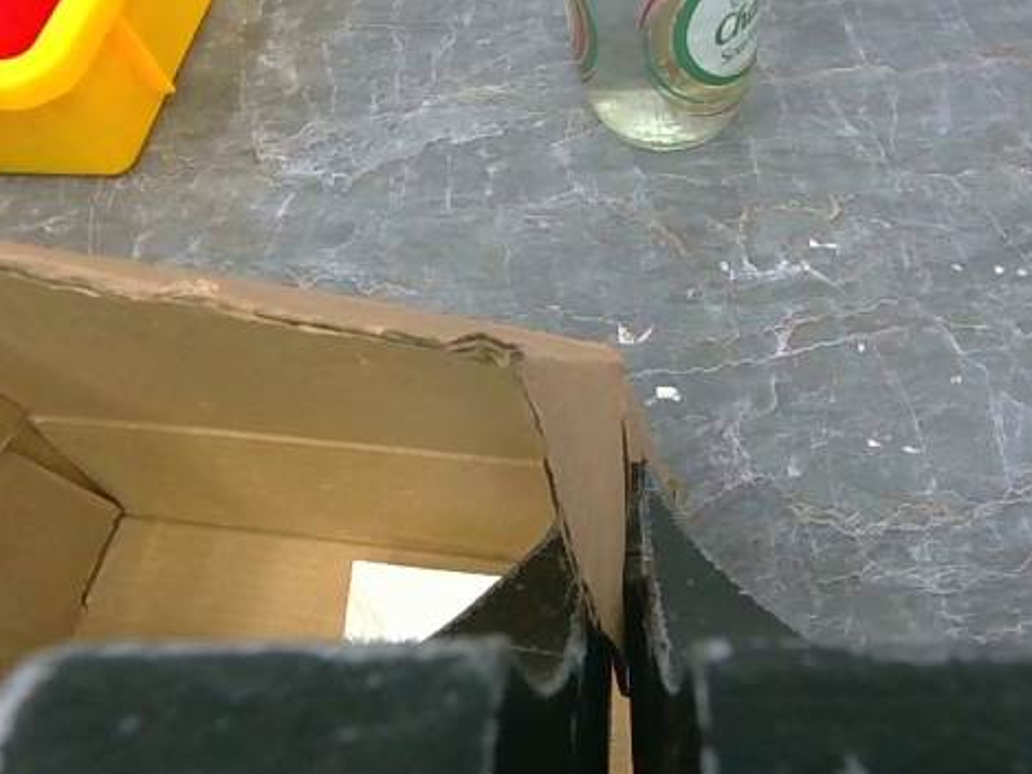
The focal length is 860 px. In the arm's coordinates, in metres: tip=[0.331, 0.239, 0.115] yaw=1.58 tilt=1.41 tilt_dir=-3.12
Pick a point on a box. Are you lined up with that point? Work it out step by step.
Box: at (172, 451)
Where the gripper would land if lowered vertically: (616, 491)
Gap right in the image ≈ -0.117 m
Gap up in the image ≈ 0.036 m
Image right, in the arm's axes = (cos(yaw), sin(yaw)) = (cos(1.58), sin(1.58)) = (-0.009, 1.000)
Image up, in the arm's axes = (-sin(yaw), cos(yaw)) = (-1.000, -0.009)
Move = gap right * image right + gap up * image up = -0.117 * (-0.009, 1.000) + 0.036 * (-1.000, -0.009) = (-0.035, -0.117) m
Target = tip + move = (0.331, 0.239) + (-0.035, -0.117) = (0.296, 0.122) m
Distance to move = sqrt((-0.035)^2 + (-0.117)^2) = 0.122 m
Lined up (within 0.02 m)? 0.122 >= 0.02, so no
